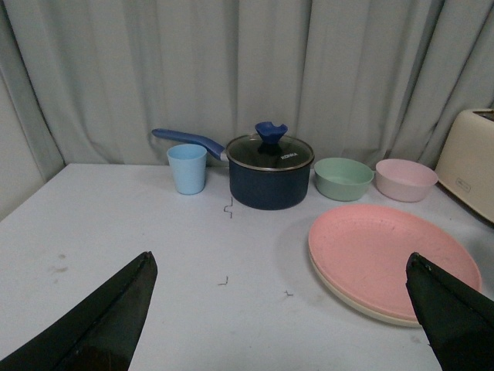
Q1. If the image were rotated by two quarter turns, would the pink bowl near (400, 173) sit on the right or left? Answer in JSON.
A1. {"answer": "left"}

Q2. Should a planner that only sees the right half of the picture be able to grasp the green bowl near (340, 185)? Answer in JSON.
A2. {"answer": "yes"}

